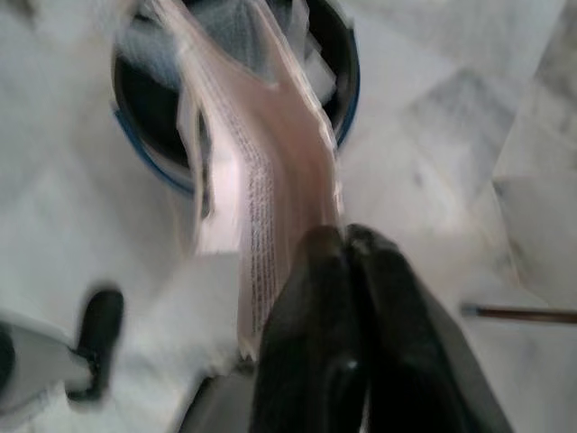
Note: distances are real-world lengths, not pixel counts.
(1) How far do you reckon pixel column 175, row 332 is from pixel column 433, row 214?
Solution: 50.6 cm.
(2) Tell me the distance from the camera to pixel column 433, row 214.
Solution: 67.9 cm.
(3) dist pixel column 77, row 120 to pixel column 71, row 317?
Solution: 35.3 cm.
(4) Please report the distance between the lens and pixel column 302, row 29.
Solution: 44.2 cm.
